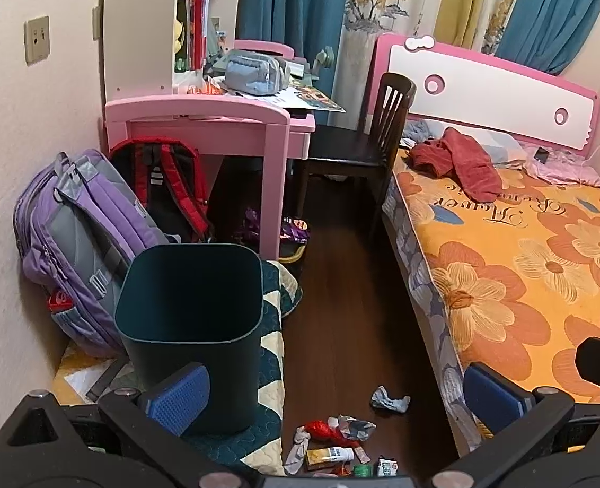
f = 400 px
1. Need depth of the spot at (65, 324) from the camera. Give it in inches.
26.6
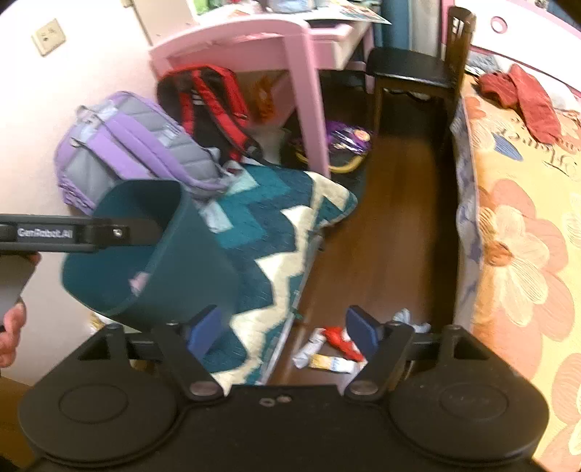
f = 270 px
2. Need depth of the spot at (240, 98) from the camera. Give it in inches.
25.4
